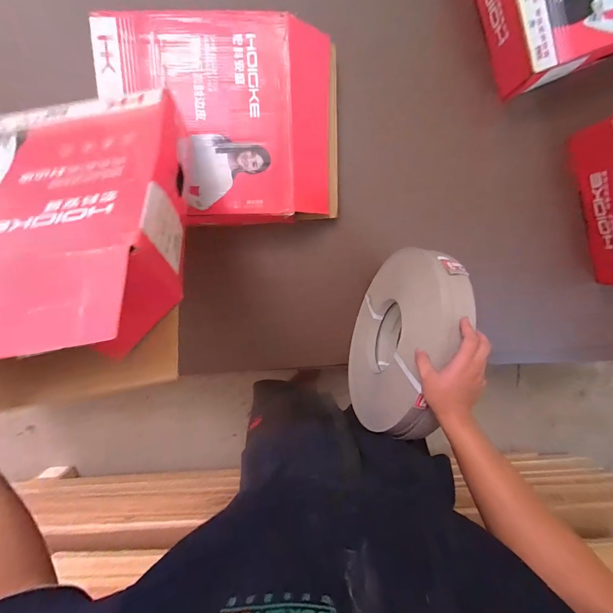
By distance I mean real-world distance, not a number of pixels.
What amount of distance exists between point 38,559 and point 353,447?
0.39m

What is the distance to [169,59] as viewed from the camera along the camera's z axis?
0.64 m

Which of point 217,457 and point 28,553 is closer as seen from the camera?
point 28,553

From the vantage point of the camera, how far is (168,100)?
0.56 meters

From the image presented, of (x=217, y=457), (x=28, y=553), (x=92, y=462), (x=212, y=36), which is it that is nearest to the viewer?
(x=28, y=553)

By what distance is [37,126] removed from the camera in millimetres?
543

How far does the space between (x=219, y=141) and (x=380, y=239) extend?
3.001 feet

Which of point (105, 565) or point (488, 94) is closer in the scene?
point (105, 565)

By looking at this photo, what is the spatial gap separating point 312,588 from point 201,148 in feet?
2.60

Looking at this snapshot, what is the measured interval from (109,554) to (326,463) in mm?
813

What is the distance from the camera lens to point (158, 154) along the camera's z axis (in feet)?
1.51

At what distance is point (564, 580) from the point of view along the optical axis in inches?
11.56

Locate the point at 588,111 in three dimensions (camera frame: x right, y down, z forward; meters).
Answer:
(0.795, -0.549, 0.841)

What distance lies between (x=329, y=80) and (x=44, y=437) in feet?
5.65

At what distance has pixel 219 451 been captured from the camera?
3.982ft

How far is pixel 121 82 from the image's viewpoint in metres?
0.66

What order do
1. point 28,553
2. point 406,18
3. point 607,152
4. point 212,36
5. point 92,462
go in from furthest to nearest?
point 92,462, point 406,18, point 607,152, point 212,36, point 28,553

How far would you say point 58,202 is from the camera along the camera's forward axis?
414 mm

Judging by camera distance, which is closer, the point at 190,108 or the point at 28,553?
the point at 28,553

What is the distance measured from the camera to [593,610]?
0.28 metres

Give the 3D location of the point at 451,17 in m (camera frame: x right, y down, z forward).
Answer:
(0.396, -0.788, 0.813)

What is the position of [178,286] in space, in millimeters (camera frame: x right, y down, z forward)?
(-193, -30, 448)

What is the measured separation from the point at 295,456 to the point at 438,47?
45.74 inches
